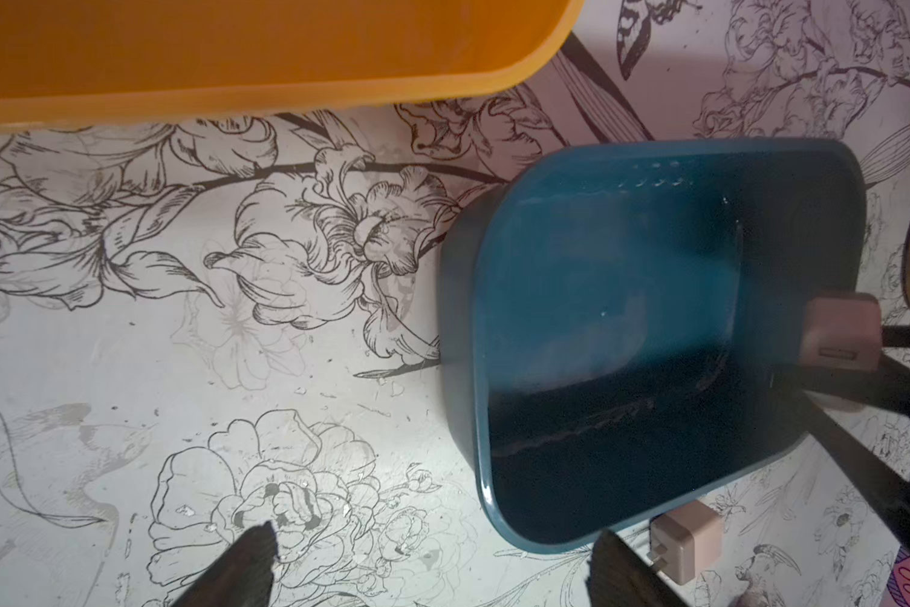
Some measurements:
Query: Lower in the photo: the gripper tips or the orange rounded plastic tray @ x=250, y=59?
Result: The gripper tips.
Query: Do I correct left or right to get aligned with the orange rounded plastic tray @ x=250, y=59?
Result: Left.
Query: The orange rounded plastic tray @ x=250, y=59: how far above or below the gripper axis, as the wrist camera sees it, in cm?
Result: Up 10.2 centimetres.
